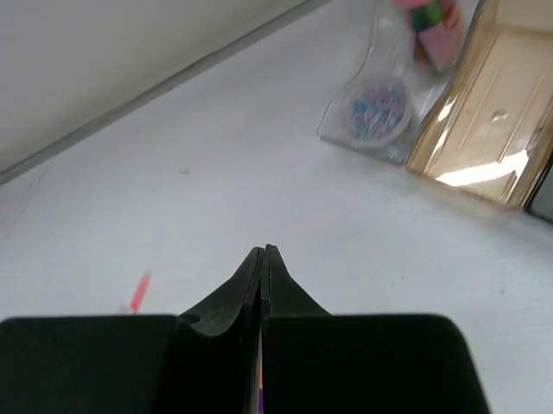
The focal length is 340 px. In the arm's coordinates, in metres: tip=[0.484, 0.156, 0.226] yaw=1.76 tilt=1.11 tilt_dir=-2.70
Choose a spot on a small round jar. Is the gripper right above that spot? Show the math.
Small round jar: pixel (378, 110)
Spot straight below the gripper: (366, 262)
Error right in the image: about 0.030 m
Error up in the image: about 0.119 m
Image right, in the arm's axes = (cos(yaw), sin(yaw)) = (cos(1.76), sin(1.76)) = (-0.188, 0.982)
Image up, in the arm's axes = (-sin(yaw), cos(yaw)) = (-0.982, -0.188)
Move = error right * image right + error up * image up = 0.030 * (-0.188, 0.982) + 0.119 * (-0.982, -0.188) = (-0.122, 0.007) m
Target = tip + move = (0.484, 0.156) + (-0.122, 0.007) = (0.362, 0.163) m
Distance to move = sqrt((-0.122)^2 + 0.007^2) = 0.122 m
Lined up (within 0.02 m)? 0.122 >= 0.02, so no
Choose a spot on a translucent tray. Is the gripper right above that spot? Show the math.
Translucent tray: pixel (471, 112)
Spot straight below the gripper: (366, 262)
Error right in the image: about 0.101 m
Error up in the image: about 0.126 m
Image right, in the arm's axes = (cos(yaw), sin(yaw)) = (cos(1.76), sin(1.76)) = (-0.188, 0.982)
Image up, in the arm's axes = (-sin(yaw), cos(yaw)) = (-0.982, -0.188)
Move = error right * image right + error up * image up = 0.101 * (-0.188, 0.982) + 0.126 * (-0.982, -0.188) = (-0.143, 0.075) m
Target = tip + move = (0.484, 0.156) + (-0.143, 0.075) = (0.341, 0.231) m
Distance to move = sqrt((-0.143)^2 + 0.075^2) = 0.161 m
Lined up (within 0.02 m)? 0.161 >= 0.02, so no
